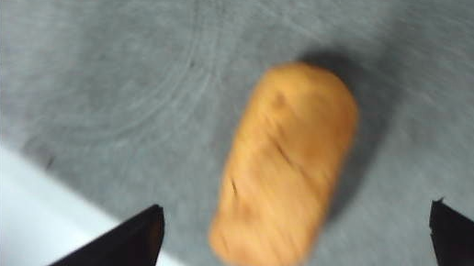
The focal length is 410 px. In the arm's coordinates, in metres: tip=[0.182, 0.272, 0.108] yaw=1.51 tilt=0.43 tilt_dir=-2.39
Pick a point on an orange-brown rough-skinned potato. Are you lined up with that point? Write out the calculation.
Orange-brown rough-skinned potato: at (299, 123)
Where the gripper would land: (331, 185)
Offset right in the picture ~ -0.012 m
Offset up in the picture ~ 0.024 m
Picture right, in the arm's axes = (cos(yaw), sin(yaw)) = (cos(1.51), sin(1.51)) = (0.061, 0.998)
Picture up, in the arm's axes = (-sin(yaw), cos(yaw)) = (-0.998, 0.061)
Move = offset right * picture right + offset up * picture up = -0.012 * (0.061, 0.998) + 0.024 * (-0.998, 0.061) = (-0.025, -0.011) m
Target = tip + move = (0.182, 0.272) + (-0.025, -0.011) = (0.157, 0.261) m
Distance to move = sqrt((-0.025)**2 + (-0.011)**2) = 0.027 m
Lined up (within 0.02 m)? 0.027 >= 0.02, so no
